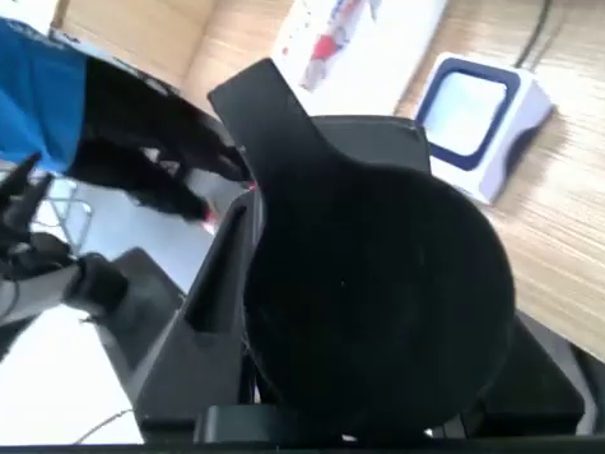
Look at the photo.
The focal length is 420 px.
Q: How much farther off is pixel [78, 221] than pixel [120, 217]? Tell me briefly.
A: by 0.43 meters
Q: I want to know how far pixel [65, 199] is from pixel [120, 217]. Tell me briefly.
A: Best guess: 1.00 meters.
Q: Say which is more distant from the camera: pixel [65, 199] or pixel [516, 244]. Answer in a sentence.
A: My answer is pixel [65, 199].
